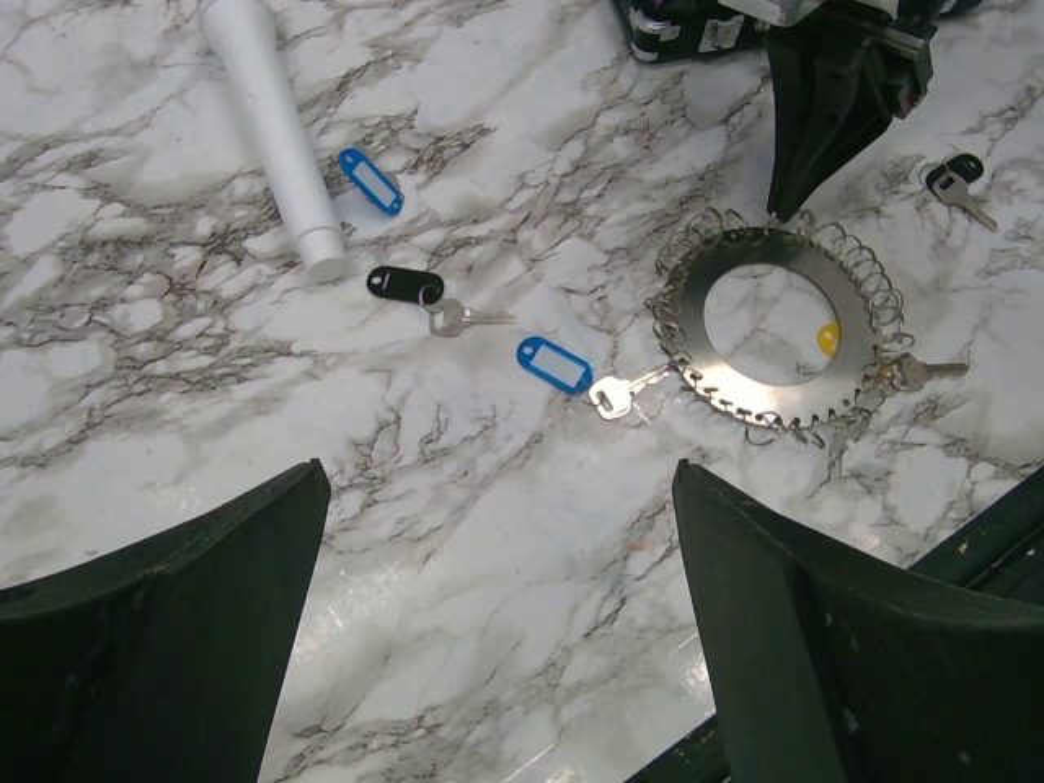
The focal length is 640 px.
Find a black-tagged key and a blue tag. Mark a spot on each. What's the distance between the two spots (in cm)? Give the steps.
Black-tagged key: pixel (397, 284), depth ≈ 39.2 cm
Blue tag: pixel (542, 358), depth ≈ 38.2 cm
Offset in the image plane ≈ 10.0 cm
Depth offset = 39.2 - 38.2 = 1.0 cm
Total distance = √(offset in the image plane² + depth offset²) = √(10.0² + 1.0²) = 10.0 cm
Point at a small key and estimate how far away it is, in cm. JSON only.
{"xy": [610, 395], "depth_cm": 37.8}
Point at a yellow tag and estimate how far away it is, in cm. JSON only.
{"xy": [827, 338], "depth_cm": 39.9}
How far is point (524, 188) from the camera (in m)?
0.427
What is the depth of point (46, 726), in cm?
6.4
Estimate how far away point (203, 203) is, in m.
0.411
